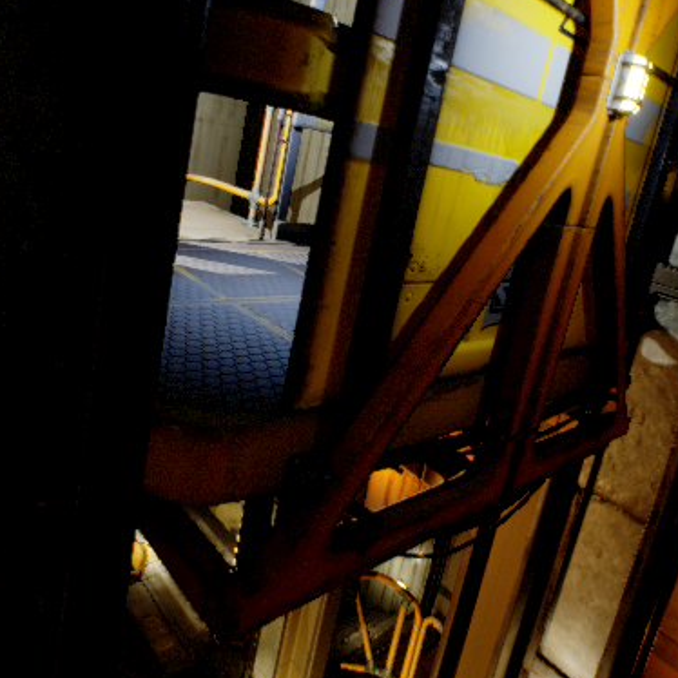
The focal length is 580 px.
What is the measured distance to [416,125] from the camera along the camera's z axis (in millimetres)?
1461

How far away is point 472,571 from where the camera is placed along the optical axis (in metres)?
4.74

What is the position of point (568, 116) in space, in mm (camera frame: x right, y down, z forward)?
(800, -776, 1889)

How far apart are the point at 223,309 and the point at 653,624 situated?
3768 mm

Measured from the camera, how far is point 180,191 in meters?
0.82

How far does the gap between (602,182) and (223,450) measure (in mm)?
1602

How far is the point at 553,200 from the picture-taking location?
185cm

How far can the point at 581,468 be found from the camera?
13.3 ft

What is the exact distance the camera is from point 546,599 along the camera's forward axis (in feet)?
14.3

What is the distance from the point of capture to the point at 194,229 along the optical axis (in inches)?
211

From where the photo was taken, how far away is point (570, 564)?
425 cm

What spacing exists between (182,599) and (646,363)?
974 cm

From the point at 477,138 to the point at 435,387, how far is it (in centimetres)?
87

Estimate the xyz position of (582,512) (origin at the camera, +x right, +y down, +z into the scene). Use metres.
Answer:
(1.72, 1.19, 4.13)

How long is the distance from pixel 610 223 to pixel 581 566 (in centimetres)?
290

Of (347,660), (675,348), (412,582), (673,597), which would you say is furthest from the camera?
(412,582)

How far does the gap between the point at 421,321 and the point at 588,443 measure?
156 centimetres

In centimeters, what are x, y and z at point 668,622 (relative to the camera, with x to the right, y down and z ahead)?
(348, 295, 628)

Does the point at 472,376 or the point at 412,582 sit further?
the point at 412,582

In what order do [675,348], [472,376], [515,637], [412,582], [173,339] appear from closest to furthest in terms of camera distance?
[472,376]
[173,339]
[675,348]
[515,637]
[412,582]

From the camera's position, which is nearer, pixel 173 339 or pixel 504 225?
pixel 504 225

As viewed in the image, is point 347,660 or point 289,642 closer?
point 289,642

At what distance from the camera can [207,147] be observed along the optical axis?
35.6 feet
